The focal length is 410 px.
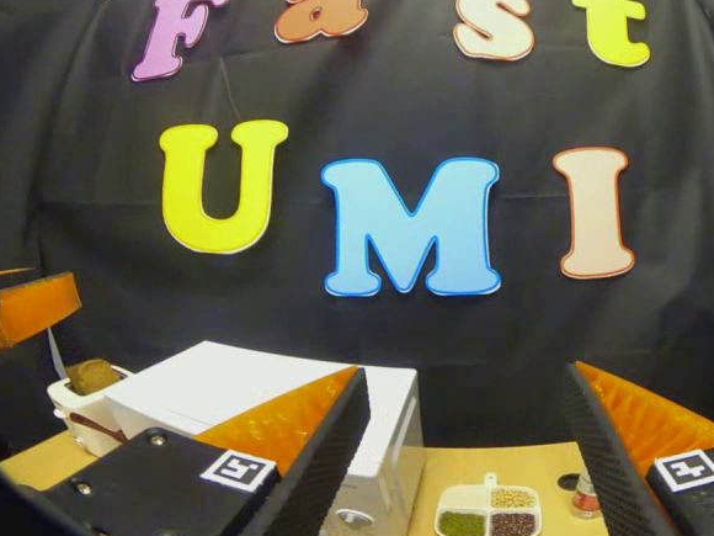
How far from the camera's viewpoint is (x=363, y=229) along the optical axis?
76.0 cm

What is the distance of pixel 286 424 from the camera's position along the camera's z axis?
0.117 metres

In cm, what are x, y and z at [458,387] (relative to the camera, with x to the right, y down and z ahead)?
(19.3, 28.6, 76.6)

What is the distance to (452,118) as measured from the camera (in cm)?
70.0

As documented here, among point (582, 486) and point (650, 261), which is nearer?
point (582, 486)

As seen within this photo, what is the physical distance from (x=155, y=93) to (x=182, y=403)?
777 mm

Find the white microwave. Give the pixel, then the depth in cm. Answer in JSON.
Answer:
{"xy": [240, 386], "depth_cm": 53.6}

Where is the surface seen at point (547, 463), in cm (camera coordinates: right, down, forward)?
(30.4, 42.2, 57.6)

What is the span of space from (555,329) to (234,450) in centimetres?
75.4

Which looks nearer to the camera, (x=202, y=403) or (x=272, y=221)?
(x=202, y=403)

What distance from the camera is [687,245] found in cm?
61.3

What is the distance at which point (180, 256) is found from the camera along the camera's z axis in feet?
2.755

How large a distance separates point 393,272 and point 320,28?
614mm

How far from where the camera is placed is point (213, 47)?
759 millimetres

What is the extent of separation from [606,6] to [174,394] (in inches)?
48.09

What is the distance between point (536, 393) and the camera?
736 mm

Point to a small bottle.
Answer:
(585, 494)

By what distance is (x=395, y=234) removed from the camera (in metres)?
0.750
